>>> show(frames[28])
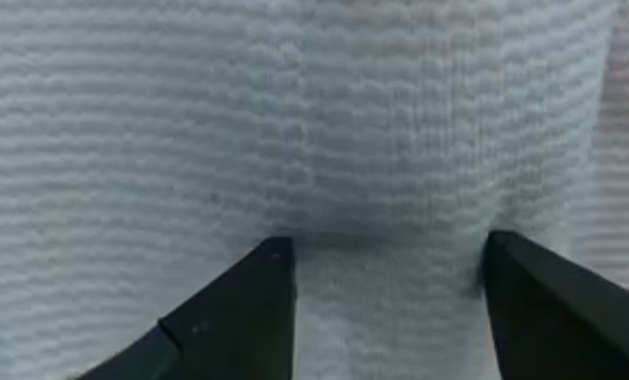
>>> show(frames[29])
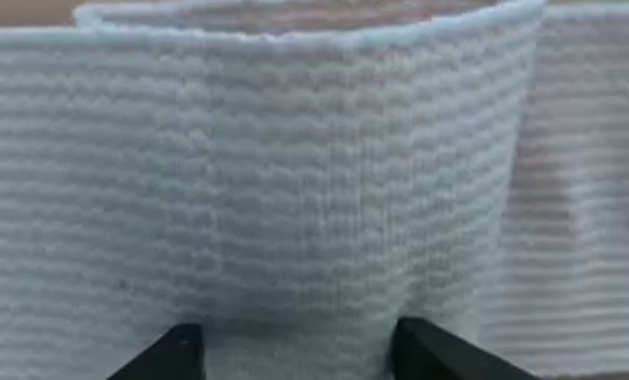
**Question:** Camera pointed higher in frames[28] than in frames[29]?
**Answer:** no

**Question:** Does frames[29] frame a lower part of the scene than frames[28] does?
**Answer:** no

